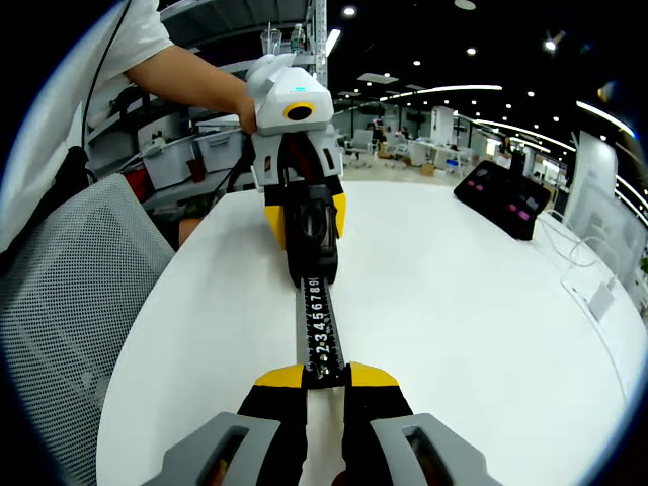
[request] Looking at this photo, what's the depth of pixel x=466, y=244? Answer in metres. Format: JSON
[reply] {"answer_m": 0.274}
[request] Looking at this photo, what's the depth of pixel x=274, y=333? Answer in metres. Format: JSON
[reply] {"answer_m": 0.164}
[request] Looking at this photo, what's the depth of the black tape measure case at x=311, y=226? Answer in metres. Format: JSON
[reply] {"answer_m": 0.192}
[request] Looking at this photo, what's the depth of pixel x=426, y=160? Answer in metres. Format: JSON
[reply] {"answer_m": 3.923}
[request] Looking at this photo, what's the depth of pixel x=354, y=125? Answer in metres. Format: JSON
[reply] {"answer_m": 4.814}
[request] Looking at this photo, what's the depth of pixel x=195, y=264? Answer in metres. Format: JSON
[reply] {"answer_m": 0.244}
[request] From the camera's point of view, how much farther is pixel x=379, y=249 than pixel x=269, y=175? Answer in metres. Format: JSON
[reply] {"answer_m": 0.055}
